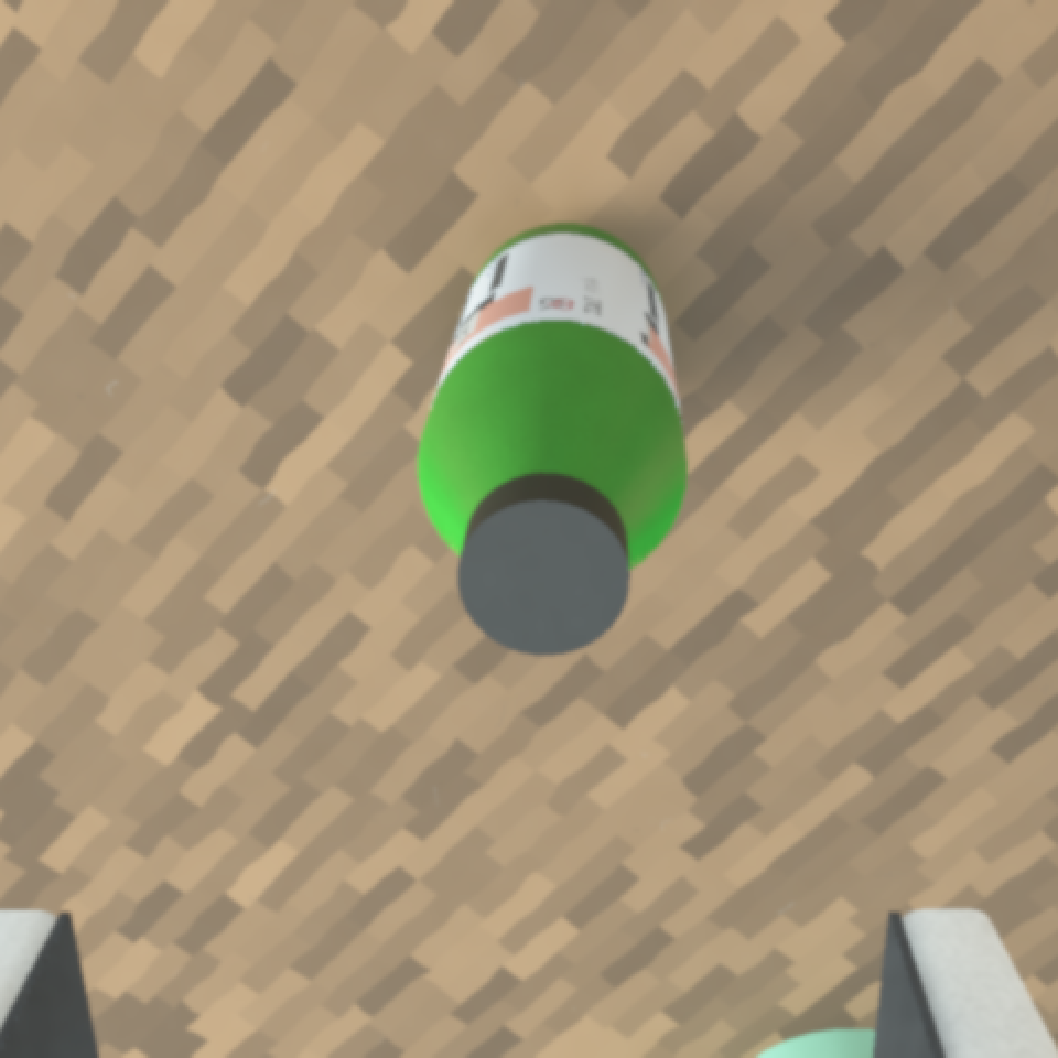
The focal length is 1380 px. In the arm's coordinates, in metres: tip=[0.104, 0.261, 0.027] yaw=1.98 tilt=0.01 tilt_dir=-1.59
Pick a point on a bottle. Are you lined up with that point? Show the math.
Bottle: pixel (554, 437)
Going straight down, the gripper lands at: (531, 533)
Gap right in the picture ≈ 0.004 m
Gap up in the picture ≈ 0.008 m
Picture right, in the arm's axes = (cos(yaw), sin(yaw)) = (cos(1.98), sin(1.98)) = (-0.398, 0.917)
Picture up, in the arm's axes = (-sin(yaw), cos(yaw)) = (-0.917, -0.398)
Move = gap right * picture right + gap up * picture up = 0.004 * (-0.398, 0.917) + 0.008 * (-0.917, -0.398) = (-0.009, 0.000) m
New position = tip + move = (0.104, 0.261) + (-0.009, 0.000) = (0.095, 0.261) m
Distance to move = sqrt((-0.009)^2 + 0.000^2) = 0.009 m
Lined up (within 0.02 m)? 0.009 < 0.02, so yes
